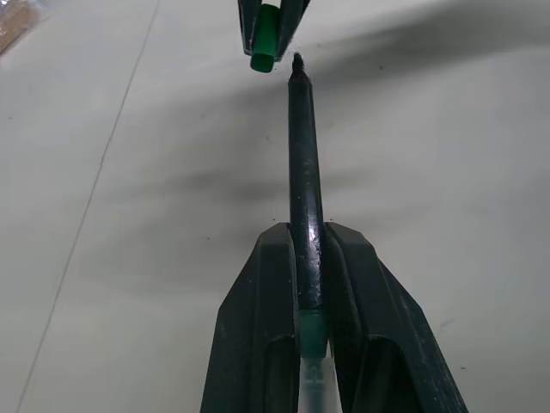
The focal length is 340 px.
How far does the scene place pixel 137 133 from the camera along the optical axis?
0.961ft

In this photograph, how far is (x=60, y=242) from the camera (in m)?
0.252

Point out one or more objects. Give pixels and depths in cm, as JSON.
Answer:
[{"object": "cap", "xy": [264, 39], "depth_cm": 13.0}, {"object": "marker", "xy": [305, 197], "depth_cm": 9.7}]

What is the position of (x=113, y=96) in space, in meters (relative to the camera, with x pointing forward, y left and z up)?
(0.335, 0.160, 0.111)

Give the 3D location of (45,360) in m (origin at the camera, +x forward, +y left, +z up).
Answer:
(0.204, 0.140, -0.093)

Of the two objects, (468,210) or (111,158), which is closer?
(468,210)

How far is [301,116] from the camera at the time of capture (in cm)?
11.1

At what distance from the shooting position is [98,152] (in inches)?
11.59

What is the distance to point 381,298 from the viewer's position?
65 mm

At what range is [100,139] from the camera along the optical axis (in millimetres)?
304

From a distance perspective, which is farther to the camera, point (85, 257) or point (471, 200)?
point (85, 257)

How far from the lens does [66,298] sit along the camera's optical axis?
0.223 m

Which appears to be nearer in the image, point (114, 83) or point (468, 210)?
point (468, 210)

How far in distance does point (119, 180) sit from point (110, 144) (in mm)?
47

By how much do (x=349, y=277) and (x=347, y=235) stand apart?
1.6 cm

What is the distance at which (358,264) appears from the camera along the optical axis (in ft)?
0.235

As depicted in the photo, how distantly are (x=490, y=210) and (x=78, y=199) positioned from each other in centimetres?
28.8

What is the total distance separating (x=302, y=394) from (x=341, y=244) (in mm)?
36
